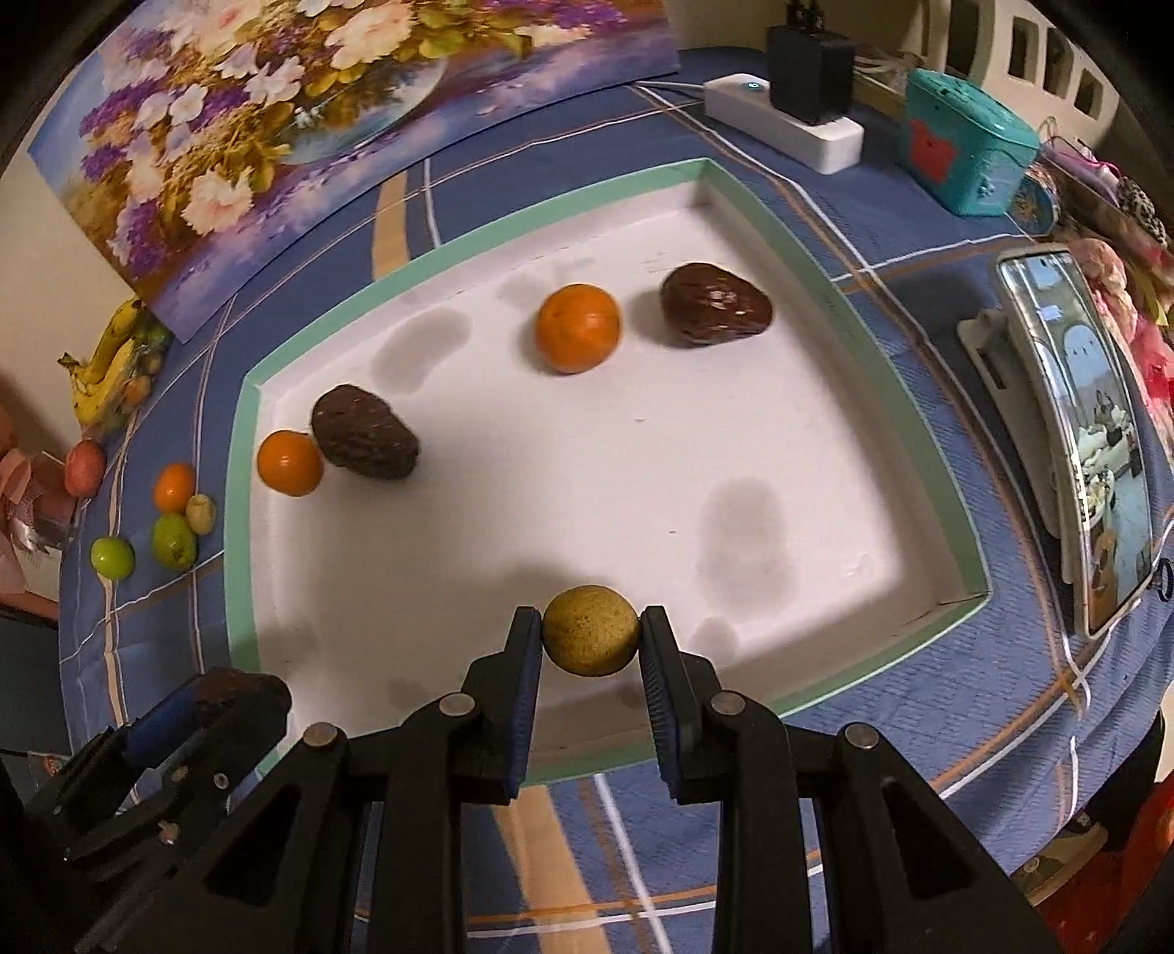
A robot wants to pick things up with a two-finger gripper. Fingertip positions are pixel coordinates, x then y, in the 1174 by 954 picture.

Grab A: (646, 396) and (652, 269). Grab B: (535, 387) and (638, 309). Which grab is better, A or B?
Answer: B

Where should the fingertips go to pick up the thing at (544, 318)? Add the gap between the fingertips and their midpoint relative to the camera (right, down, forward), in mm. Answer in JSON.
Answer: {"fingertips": [[521, 368], [649, 321]], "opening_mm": 57, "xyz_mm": [0, -65, 177]}

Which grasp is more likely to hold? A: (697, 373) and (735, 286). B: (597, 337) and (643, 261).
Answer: A

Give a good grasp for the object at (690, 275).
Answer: [[651, 302], [786, 335]]

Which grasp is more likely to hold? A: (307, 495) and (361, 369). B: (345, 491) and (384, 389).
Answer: B

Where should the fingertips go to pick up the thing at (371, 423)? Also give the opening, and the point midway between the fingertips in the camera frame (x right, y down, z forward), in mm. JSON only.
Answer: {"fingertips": [[354, 499], [401, 386]], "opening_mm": 57, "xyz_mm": [-94, -28, 188]}

